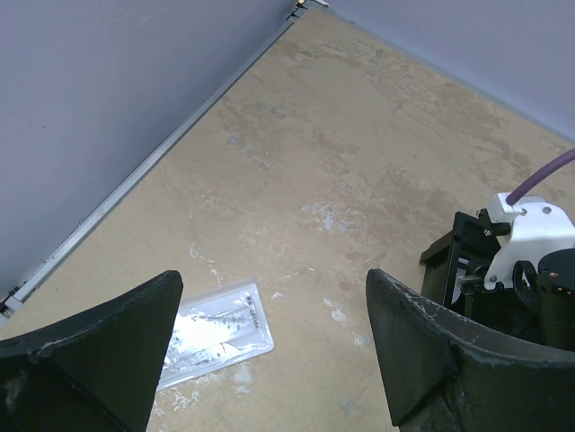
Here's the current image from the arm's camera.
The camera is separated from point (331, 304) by 40.0cm.
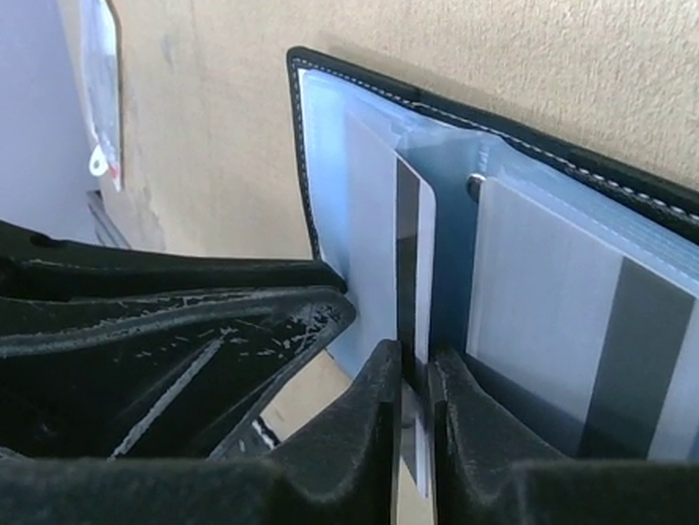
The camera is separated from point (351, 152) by 15.6cm.
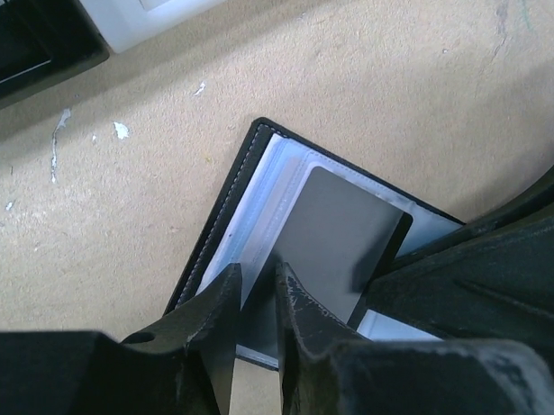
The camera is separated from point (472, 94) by 17.3cm.
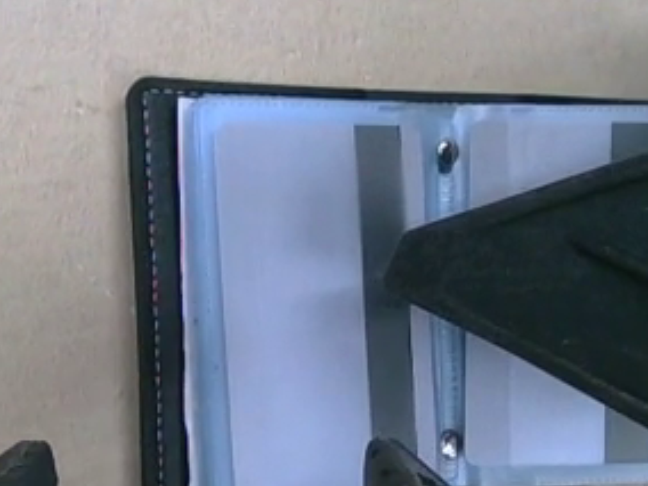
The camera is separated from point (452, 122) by 21.9cm.
